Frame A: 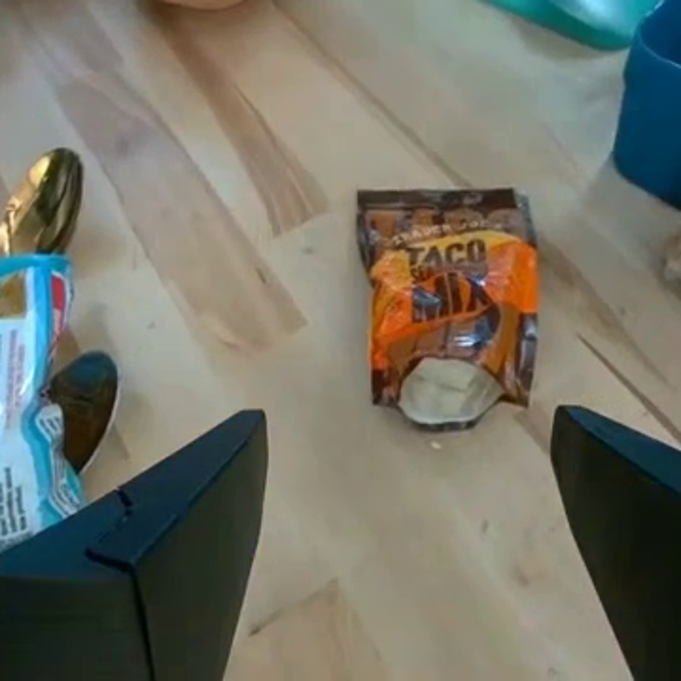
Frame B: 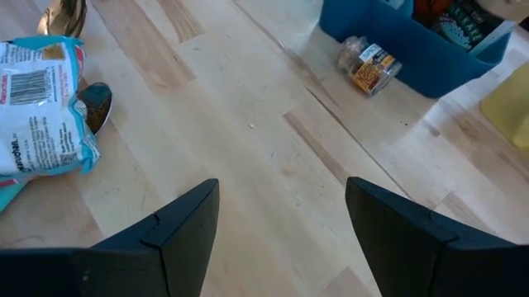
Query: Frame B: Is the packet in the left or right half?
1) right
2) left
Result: 2
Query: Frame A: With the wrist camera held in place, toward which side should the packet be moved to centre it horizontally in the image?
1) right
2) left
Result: 2
